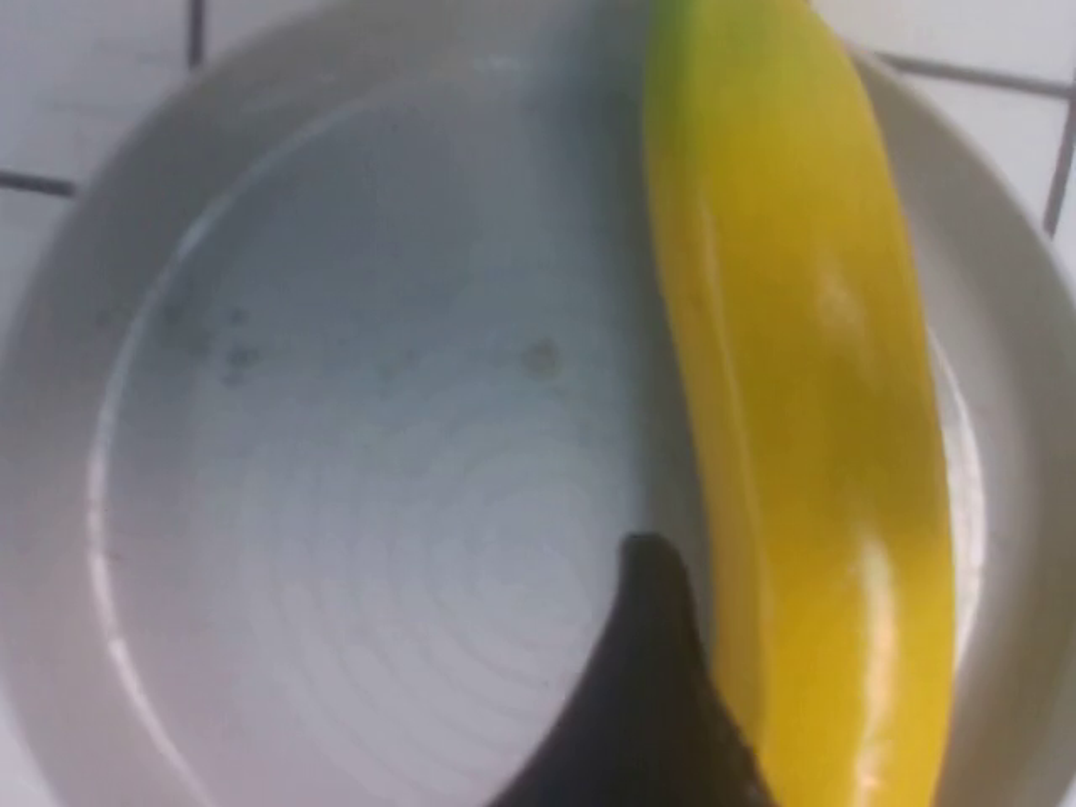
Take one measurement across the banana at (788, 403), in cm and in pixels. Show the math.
Physical size ≈ 3.2 cm
Opposite edges: (692, 417), (930, 384)
Size in the image = √((930 − 692)² + (417 − 384)²) = 240 px
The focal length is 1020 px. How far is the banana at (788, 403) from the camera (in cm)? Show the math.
Distance from the camera = focal length × physical size ÷ size in the image = 1020 × 3.2 ÷ 240 = 13.6 cm
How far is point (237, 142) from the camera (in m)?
0.162
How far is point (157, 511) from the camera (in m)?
0.179
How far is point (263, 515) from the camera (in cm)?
17.9
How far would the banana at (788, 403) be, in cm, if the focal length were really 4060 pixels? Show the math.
Distance from the camera = focal length × physical size ÷ size in the image = 4060 × 3.2 ÷ 240 = 54.1 cm
